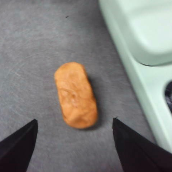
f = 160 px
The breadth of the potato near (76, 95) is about 4.6 centimetres.
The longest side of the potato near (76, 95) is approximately 9.3 centimetres.
